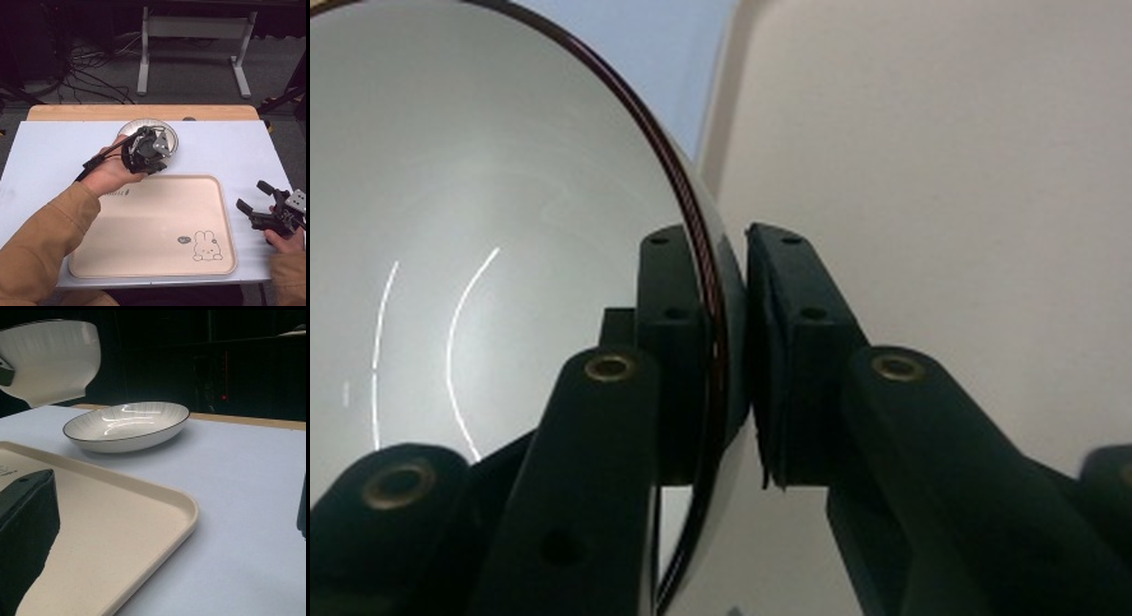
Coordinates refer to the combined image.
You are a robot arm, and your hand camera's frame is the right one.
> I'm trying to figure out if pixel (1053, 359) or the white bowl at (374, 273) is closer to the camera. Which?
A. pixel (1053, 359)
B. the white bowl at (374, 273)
B
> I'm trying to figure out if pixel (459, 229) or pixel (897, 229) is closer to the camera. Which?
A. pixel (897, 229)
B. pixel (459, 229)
B
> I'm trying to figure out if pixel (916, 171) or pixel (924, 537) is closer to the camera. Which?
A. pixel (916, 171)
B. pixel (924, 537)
B
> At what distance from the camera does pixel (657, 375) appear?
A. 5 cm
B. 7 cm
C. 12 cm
B
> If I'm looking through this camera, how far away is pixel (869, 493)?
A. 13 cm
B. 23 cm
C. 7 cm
C
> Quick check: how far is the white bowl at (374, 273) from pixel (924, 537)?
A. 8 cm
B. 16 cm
B
